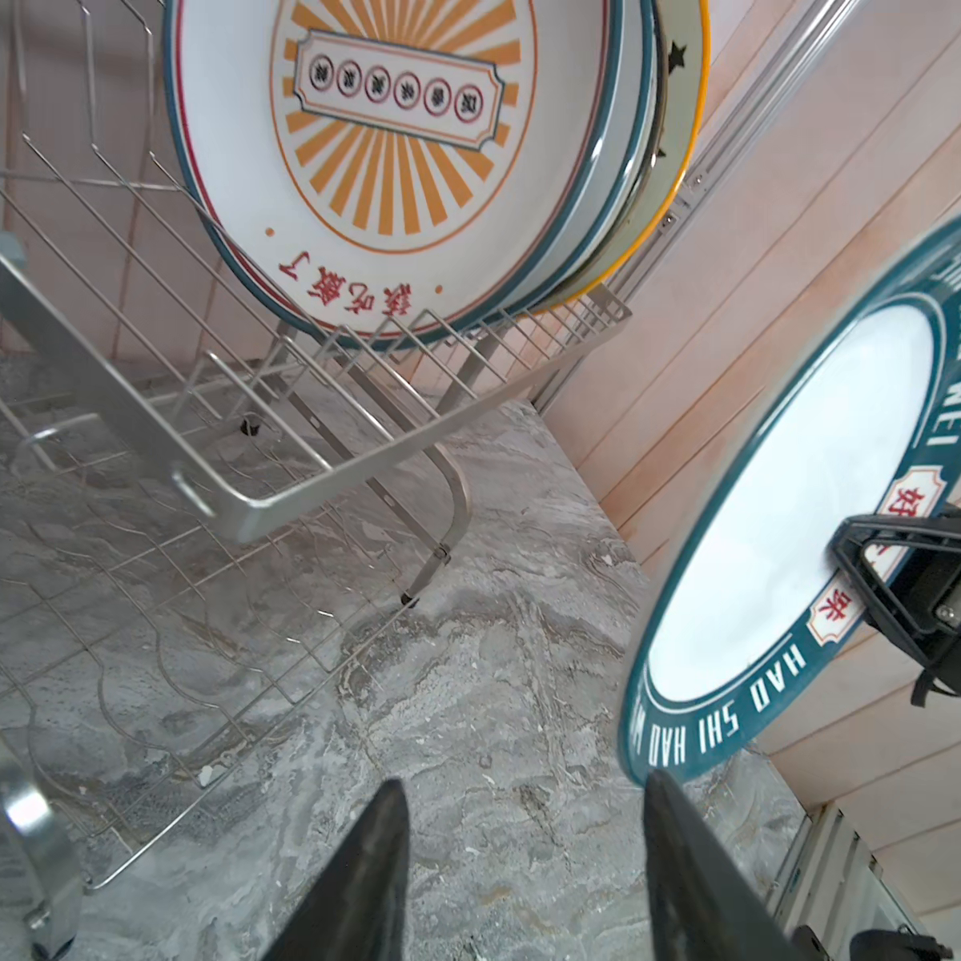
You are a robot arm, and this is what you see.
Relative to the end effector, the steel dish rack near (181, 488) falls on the left.
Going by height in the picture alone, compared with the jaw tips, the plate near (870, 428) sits higher.
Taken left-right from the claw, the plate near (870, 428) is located 126 mm to the right.
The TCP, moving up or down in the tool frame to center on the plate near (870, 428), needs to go 18 mm up.
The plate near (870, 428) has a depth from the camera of 197 mm.
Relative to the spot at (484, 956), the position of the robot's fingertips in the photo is higher.
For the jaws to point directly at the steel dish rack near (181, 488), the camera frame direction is up.
